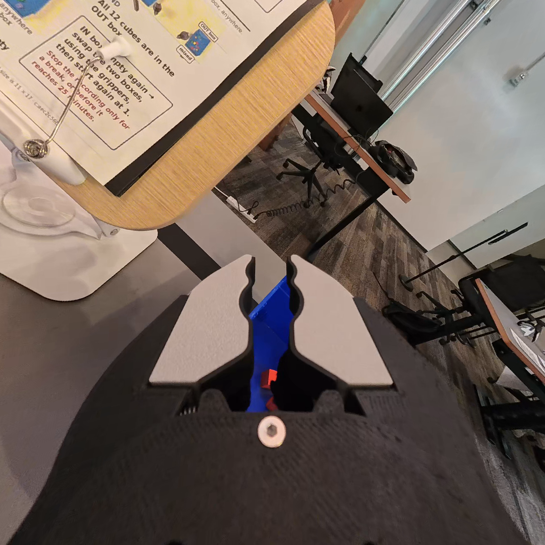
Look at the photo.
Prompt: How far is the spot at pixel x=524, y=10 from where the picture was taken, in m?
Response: 2.533 m

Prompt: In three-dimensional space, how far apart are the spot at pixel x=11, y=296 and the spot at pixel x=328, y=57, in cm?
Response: 35.9 cm

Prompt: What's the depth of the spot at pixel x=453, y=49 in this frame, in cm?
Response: 274.6 cm

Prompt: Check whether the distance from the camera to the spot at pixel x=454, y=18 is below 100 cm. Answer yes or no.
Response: no

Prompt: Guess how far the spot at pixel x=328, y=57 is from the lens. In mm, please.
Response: 173 mm

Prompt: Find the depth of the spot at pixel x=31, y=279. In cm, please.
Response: 24.0 cm

